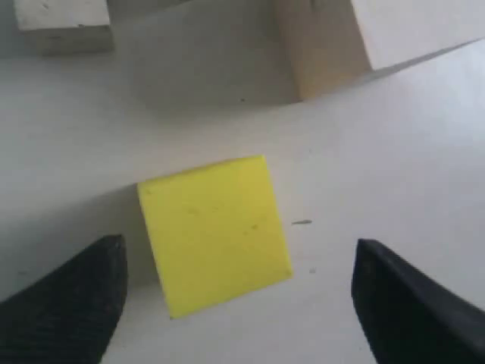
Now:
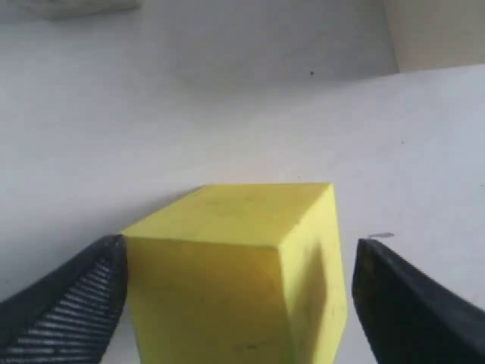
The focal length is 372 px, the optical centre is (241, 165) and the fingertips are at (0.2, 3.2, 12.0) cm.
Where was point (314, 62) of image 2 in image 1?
[243, 92]
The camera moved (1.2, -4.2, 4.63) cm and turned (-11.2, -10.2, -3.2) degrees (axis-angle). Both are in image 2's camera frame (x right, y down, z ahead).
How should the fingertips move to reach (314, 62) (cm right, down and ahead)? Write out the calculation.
Same point in image 1: (243, 92)
Lens distortion: small
Corrected for the turn = (243, 92) rotated by (11.2, 10.2, 3.2) degrees = (319, 12)
Parallax in y = 12 − 62 = -50 px
Pixels from centre = 12 − 165 = -153 px
Depth = (focal length × move down − pixels from centre × move ahead) ÷ parallax = (372 × (-4.2) − (-153) × 4.63) ÷ (-50) = (-1562.4 − (-708.39)) ÷ (-50) = -854.01 ÷ (-50) = 17.1 cm
Right of the camera = (x − centre x) × depth ÷ focal length = (314 − 241) × 17.1 ÷ 372 = 3.4 cm
Down from the camera = (y − centre y) × depth ÷ focal length = (62 − 165) × 17.1 ÷ 372 = -4.7 cm
From the fingertips = (right, down, depth) − fingertips = (3.4, -4.7, 17.1) − (0.2, 3.2, 12.0) = (3.2, -7.9, 5.1) cm
Between the fingers? no
